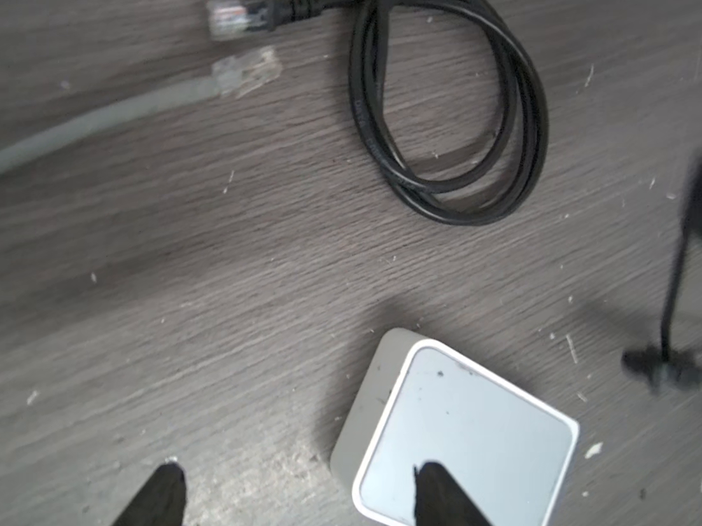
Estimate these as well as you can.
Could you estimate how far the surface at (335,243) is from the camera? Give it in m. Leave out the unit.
0.183
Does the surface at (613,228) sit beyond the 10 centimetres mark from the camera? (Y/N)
Y.
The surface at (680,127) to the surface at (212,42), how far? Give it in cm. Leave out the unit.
27.6
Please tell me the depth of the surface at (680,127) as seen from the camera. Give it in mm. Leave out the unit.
280
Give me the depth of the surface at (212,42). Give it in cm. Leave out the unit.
15.6
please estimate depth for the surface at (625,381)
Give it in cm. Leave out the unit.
26.8
